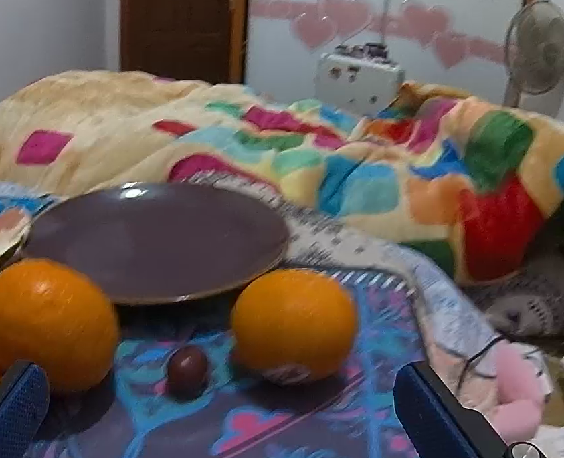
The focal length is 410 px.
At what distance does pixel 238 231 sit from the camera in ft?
1.040

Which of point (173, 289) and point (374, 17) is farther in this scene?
point (374, 17)

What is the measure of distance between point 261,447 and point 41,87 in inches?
32.88

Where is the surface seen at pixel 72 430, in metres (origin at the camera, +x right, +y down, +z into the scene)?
(-0.087, 0.086, 0.144)

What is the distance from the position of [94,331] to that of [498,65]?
2.279m

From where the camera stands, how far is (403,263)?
325 mm

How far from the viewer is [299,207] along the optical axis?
1.324 feet

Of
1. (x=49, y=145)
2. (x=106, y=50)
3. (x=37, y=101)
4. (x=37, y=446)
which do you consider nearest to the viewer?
(x=37, y=446)

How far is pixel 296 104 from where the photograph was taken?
1.117 m

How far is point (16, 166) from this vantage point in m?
0.564

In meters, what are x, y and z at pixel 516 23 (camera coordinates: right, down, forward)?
(0.968, -0.821, 1.315)

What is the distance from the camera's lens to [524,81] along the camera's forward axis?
1453mm

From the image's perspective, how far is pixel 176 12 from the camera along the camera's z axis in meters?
2.390

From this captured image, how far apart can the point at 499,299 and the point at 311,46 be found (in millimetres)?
1727

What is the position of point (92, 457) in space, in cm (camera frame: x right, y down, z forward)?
(-7.3, 9.2, 13.5)

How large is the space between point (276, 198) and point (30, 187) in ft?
1.249

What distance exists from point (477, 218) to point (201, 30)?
7.896 feet

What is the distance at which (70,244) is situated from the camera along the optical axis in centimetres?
27.0

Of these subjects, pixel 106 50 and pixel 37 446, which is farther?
pixel 106 50

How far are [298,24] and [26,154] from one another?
1.675 metres

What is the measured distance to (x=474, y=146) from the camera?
0.663 meters

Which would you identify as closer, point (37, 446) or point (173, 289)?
point (37, 446)

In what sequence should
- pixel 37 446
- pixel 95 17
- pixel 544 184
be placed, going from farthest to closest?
pixel 95 17 → pixel 544 184 → pixel 37 446
